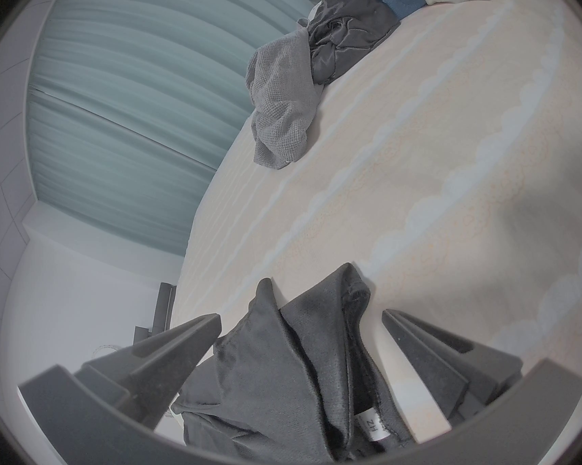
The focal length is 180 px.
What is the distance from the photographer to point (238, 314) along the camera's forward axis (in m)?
0.222

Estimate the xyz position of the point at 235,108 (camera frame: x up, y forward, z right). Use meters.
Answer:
(0.950, 1.145, -0.435)

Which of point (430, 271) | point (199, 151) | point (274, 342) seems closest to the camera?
point (430, 271)

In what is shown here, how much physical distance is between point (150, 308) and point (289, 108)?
2721 millimetres

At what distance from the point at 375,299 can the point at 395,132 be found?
0.125 meters

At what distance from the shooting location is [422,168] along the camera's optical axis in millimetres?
91

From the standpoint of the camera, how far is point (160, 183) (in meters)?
1.495

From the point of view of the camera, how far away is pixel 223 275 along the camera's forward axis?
320 mm

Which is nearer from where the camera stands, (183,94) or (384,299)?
(384,299)

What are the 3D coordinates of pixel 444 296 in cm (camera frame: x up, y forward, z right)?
(-3.2, 6.5, 7.4)

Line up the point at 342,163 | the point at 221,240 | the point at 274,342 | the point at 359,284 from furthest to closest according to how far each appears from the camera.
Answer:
1. the point at 221,240
2. the point at 342,163
3. the point at 274,342
4. the point at 359,284

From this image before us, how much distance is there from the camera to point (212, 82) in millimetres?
974

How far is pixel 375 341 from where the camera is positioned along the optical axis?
0.279ft

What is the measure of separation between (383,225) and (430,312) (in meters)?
0.058

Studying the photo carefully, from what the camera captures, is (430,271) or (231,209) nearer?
(430,271)

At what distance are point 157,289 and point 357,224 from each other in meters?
2.735

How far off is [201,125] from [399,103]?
5.083ft

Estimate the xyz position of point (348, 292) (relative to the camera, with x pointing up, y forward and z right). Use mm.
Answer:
(-38, 103, 35)

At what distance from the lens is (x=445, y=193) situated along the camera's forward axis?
3.02 inches

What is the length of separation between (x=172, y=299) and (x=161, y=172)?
1577mm

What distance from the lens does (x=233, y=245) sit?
31.9 centimetres

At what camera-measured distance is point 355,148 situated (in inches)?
5.72

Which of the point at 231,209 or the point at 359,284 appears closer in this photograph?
the point at 359,284
